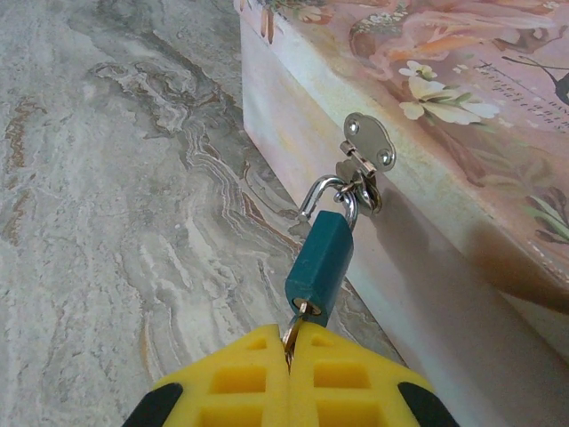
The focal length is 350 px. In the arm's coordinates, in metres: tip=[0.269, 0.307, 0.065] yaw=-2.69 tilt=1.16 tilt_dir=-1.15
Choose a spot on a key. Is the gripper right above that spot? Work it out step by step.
Key: at (300, 311)
Where the gripper would land: (282, 392)
Error right in the picture ≈ 0.002 m
Error up in the picture ≈ 0.006 m
Picture right, in the arm's axes = (cos(yaw), sin(yaw)) = (cos(-2.69), sin(-2.69)) = (-0.900, -0.436)
Picture up, in the arm's axes = (-sin(yaw), cos(yaw)) = (0.436, -0.900)
Move = error right × picture right + error up × picture up = 0.002 × (-0.900, -0.436) + 0.006 × (0.436, -0.900) = (0.001, -0.006) m
New position = tip + move = (0.269, 0.307) + (0.001, -0.006) = (0.270, 0.301) m
Length of the move = √(0.001² + (-0.006)²) = 0.006 m
Lined up (within 0.02 m)? 0.006 < 0.02, so yes
